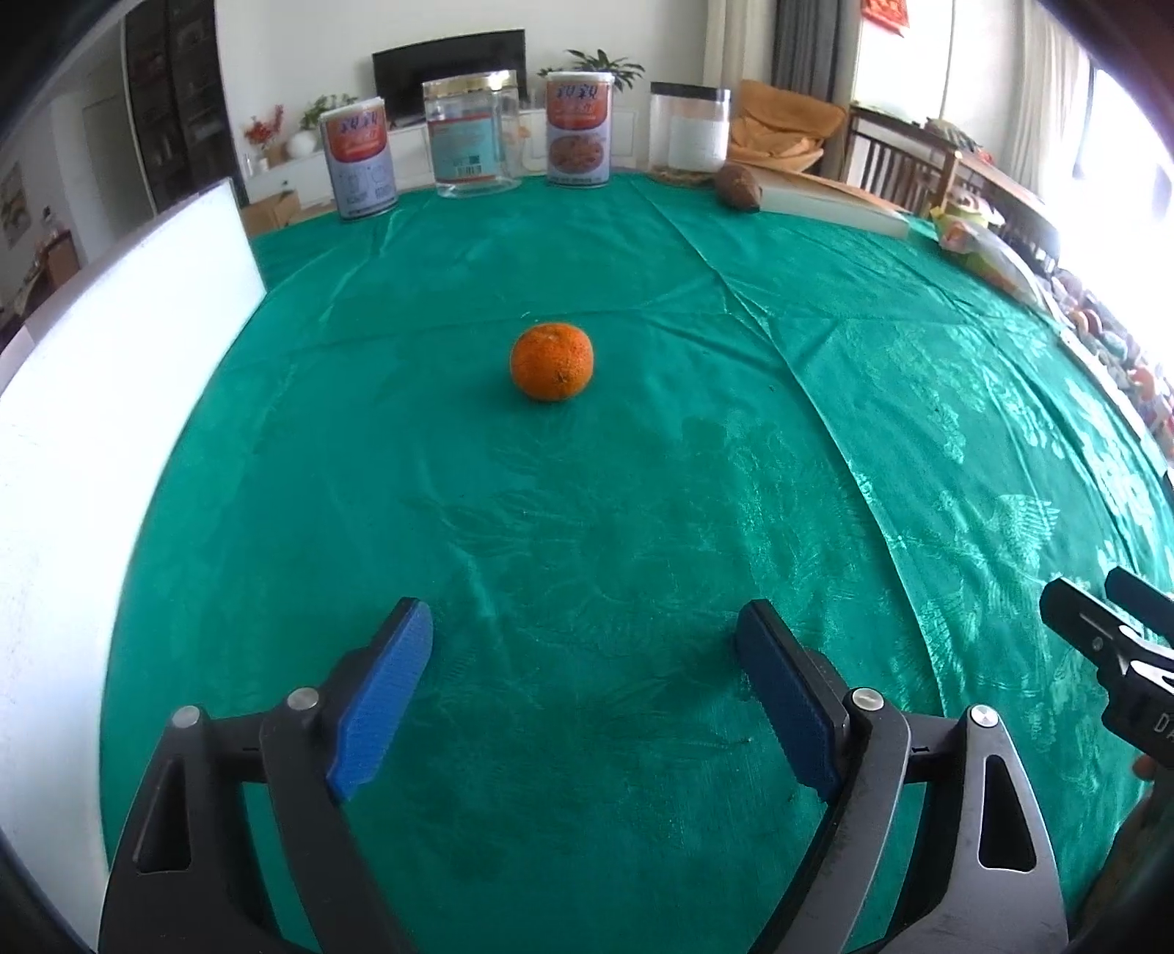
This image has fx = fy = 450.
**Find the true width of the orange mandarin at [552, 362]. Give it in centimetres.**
3.2 cm

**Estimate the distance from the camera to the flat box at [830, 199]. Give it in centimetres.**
33.2 cm

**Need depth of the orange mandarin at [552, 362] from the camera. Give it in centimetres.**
15.8 cm

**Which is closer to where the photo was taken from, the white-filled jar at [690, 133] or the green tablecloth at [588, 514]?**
the green tablecloth

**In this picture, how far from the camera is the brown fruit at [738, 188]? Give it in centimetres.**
31.7 cm

